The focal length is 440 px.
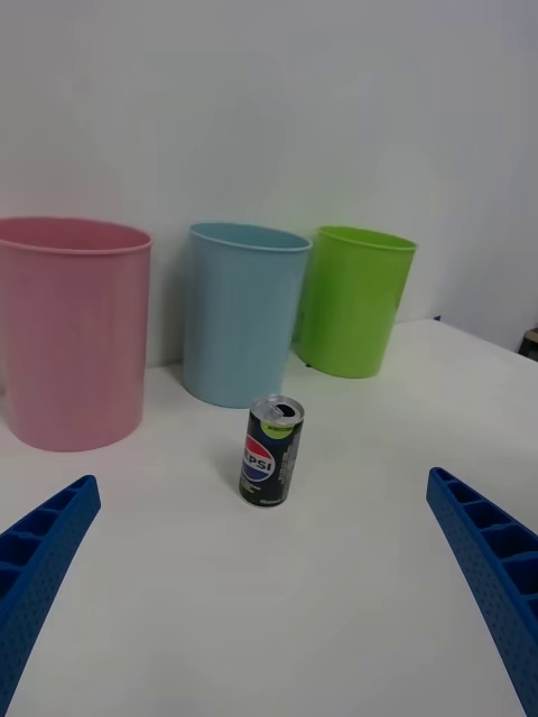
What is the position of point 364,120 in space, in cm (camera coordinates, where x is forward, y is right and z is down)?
(71.0, 15.8, -39.0)

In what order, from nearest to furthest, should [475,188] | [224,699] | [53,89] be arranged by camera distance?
1. [224,699]
2. [53,89]
3. [475,188]

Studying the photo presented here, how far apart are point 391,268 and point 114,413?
1.448ft

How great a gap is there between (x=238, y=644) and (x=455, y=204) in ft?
3.047

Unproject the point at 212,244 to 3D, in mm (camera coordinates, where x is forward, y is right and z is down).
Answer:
(515, -64, -136)

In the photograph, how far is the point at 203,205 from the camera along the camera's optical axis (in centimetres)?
61.6

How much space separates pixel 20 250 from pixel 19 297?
0.149ft

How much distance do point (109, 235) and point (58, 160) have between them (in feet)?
0.312

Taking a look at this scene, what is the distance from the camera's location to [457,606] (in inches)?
14.22

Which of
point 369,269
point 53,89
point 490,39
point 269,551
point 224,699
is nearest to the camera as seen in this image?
point 224,699

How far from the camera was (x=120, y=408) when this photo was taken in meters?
0.490

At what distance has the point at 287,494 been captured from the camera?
0.454 metres

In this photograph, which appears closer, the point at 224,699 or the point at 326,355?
the point at 224,699

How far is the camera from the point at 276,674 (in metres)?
0.294

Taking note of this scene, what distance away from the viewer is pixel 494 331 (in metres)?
1.308

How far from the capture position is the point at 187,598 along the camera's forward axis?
33.7 cm

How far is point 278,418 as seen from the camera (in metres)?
0.409

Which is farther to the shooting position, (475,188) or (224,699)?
(475,188)

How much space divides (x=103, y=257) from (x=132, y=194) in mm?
198

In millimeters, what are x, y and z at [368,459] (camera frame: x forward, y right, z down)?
(534, 122, 120)

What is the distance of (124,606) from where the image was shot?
32.5 centimetres

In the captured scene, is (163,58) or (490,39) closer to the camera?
(163,58)

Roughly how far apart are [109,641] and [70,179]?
1.539ft
